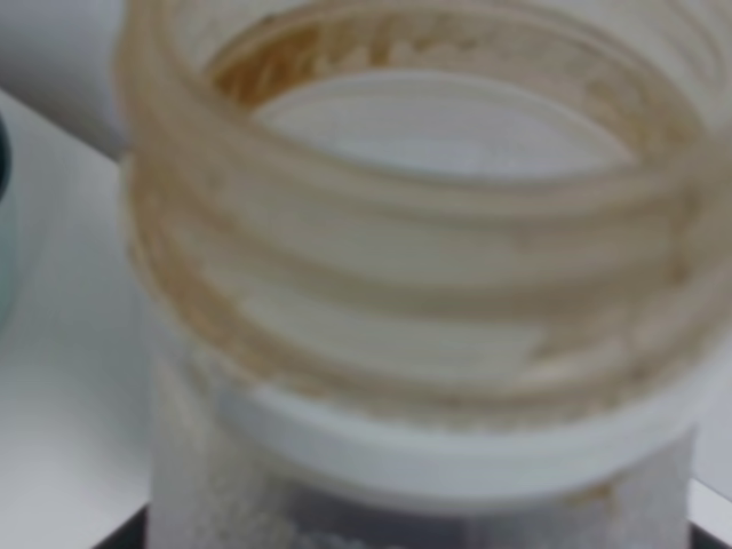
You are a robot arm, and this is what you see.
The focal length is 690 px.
### Less than 500 mm from the camera: is that where the point at (55, 478) is? Answer yes or no.
yes

### how far the point at (47, 482) from the point at (55, 212)
Give it in millimetres. Roughly is fine.
Just about 108 mm.

### Is it the point at (55, 212) or the point at (47, 482) that's farther from the camera?
The point at (55, 212) is more distant.

### Give me the depth of the point at (31, 452). Give it in millimetres. Roughly is fine.
The camera is 238 mm from the point at (31, 452).

